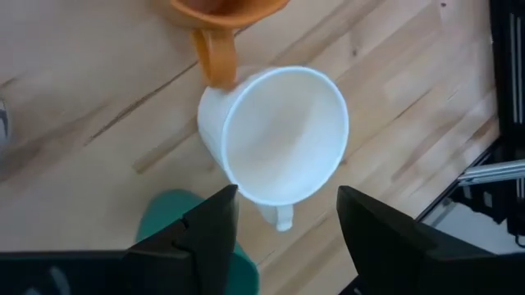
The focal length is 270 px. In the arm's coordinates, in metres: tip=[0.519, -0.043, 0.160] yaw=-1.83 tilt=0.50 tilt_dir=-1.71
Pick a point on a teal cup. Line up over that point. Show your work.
Teal cup: pixel (175, 201)
Going straight down, the gripper lands at: (202, 134)
Gap right in the image ≈ -0.028 m
Gap up in the image ≈ -0.051 m
Image right, in the arm's axes = (cos(yaw), sin(yaw)) = (cos(-1.83), sin(-1.83)) = (-0.256, -0.967)
Image up, in the arm's axes = (-sin(yaw), cos(yaw)) = (0.967, -0.256)
Move = gap right × image right + gap up × image up = -0.028 × (-0.256, -0.967) + (-0.051) × (0.967, -0.256) = (-0.042, 0.040) m
Goal = tip + move = (0.519, -0.043) + (-0.042, 0.040) = (0.477, -0.003) m
Distance to move = √((-0.042)² + 0.040²) = 0.058 m
Lined up already (within 0.02 m)? 0.058 ≥ 0.02, so no
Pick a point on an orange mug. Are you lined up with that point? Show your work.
Orange mug: pixel (201, 20)
Going straight down, the gripper lands at: (202, 134)
Gap right in the image ≈ -0.020 m
Gap up in the image ≈ 0.070 m
Image right, in the arm's axes = (cos(yaw), sin(yaw)) = (cos(-1.83), sin(-1.83)) = (-0.256, -0.967)
Image up, in the arm's axes = (-sin(yaw), cos(yaw)) = (0.967, -0.256)
Move = gap right × image right + gap up × image up = -0.020 × (-0.256, -0.967) + 0.070 × (0.967, -0.256) = (0.073, 0.001) m
Goal = tip + move = (0.519, -0.043) + (0.073, 0.001) = (0.592, -0.042) m
Distance to move = √(0.073² + 0.001²) = 0.073 m
Lined up (within 0.02 m)? 0.073 ≥ 0.02, so no
